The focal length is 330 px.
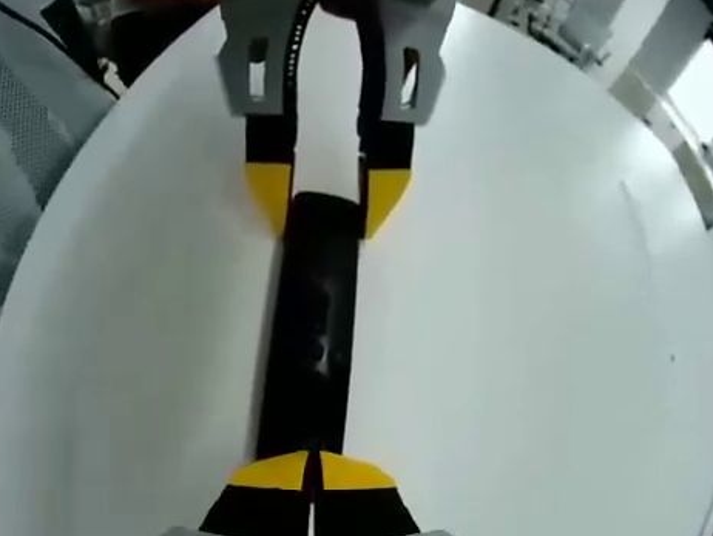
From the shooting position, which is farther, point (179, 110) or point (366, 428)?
point (179, 110)

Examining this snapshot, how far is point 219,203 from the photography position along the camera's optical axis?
17.7 centimetres

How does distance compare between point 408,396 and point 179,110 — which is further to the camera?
point 179,110

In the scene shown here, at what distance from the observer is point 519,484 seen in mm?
147

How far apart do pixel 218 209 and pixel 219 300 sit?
56 mm

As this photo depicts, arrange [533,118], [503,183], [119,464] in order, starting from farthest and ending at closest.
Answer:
[533,118], [503,183], [119,464]

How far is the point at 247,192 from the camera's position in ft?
0.604

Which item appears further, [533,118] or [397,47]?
[533,118]

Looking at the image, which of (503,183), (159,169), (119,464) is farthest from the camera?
(503,183)

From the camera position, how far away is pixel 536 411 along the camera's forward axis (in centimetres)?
16.8

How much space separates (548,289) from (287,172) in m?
0.191

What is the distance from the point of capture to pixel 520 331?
0.187m

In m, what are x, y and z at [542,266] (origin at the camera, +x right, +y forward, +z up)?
(0.139, 0.214, 0.004)

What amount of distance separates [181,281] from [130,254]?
1.52 inches

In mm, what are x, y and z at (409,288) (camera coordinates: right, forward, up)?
(30, 181, -11)

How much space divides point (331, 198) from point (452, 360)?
110 mm

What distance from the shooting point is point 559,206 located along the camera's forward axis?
0.251 metres

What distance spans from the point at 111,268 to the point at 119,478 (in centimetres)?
11.6

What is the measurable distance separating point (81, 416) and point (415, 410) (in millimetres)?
177

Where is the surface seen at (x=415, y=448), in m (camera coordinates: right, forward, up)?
(0.033, 0.145, -0.090)

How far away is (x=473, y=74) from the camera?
1.043 feet

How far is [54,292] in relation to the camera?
13.0 cm

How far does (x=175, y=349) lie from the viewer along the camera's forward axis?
0.138 metres
